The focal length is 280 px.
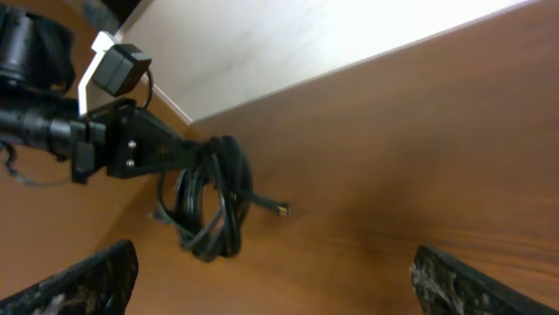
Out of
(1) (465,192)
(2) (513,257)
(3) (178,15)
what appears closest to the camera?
(2) (513,257)

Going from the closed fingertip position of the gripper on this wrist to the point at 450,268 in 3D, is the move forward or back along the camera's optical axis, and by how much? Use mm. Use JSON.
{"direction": "back", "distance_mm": 18}

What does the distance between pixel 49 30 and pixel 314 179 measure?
36.7cm

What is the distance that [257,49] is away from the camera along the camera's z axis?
70.0cm

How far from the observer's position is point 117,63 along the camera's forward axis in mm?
253

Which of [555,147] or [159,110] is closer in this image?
[555,147]

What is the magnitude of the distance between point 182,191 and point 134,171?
5.1 cm

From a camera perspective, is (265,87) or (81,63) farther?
(81,63)

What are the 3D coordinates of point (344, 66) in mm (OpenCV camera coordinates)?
(152, -203, 637)

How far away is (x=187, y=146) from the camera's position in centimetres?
30.2

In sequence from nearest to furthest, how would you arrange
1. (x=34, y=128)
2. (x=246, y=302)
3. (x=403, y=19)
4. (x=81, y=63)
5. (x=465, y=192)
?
1. (x=34, y=128)
2. (x=465, y=192)
3. (x=246, y=302)
4. (x=403, y=19)
5. (x=81, y=63)

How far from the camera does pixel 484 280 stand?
0.07 metres

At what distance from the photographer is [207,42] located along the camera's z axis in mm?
749

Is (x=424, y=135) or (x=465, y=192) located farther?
(x=424, y=135)

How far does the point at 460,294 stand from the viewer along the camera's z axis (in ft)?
0.24

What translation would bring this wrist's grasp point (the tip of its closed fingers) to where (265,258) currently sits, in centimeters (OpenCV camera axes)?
(-1.5, 11.0, 30.7)

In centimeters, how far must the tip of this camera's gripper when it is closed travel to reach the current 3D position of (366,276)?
24.1

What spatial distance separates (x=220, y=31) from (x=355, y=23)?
336 mm

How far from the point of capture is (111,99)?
0.999ft

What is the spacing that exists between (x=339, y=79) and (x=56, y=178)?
83.6cm

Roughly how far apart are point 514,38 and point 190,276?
1.991 feet

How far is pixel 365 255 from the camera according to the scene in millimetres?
313

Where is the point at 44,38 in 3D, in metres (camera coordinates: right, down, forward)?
(-0.224, -0.113, 0.270)

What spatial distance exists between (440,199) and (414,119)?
14.3 cm

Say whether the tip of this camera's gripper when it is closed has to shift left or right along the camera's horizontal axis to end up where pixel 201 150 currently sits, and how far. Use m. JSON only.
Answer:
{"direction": "left", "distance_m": 0.079}

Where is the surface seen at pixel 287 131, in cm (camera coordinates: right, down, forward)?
(2.3, -5.3, 60.8)

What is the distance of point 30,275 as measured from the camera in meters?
0.76
